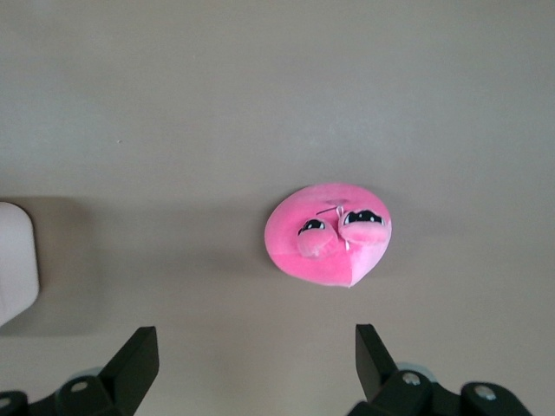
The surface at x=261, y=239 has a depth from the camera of 58.5 centimeters.
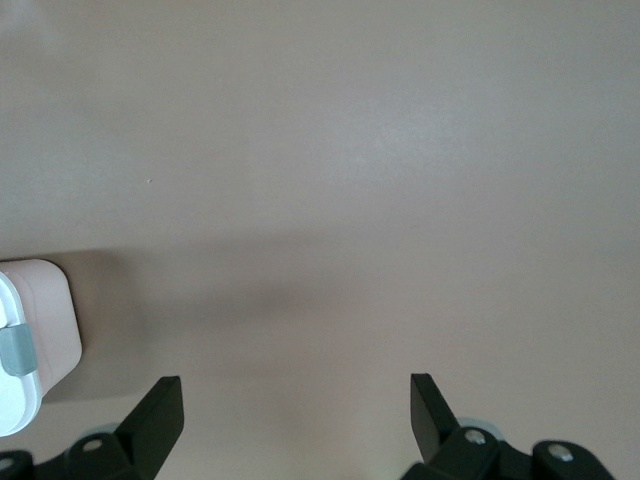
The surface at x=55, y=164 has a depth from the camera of 60.5 centimeters.
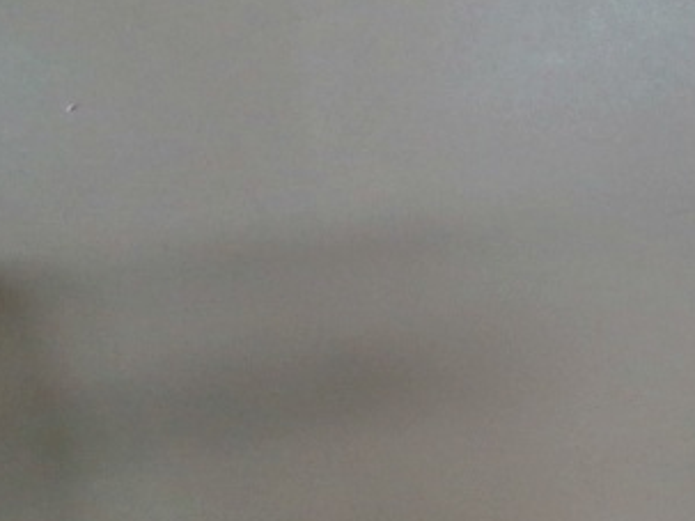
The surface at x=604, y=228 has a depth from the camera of 58.6 centimeters.
